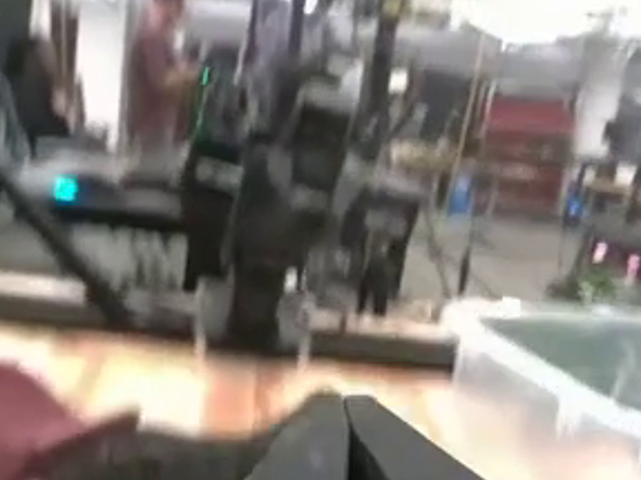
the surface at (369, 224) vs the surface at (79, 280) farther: the surface at (79, 280)
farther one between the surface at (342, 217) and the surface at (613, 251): the surface at (613, 251)
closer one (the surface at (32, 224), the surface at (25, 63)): the surface at (32, 224)
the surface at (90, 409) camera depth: 571 millimetres
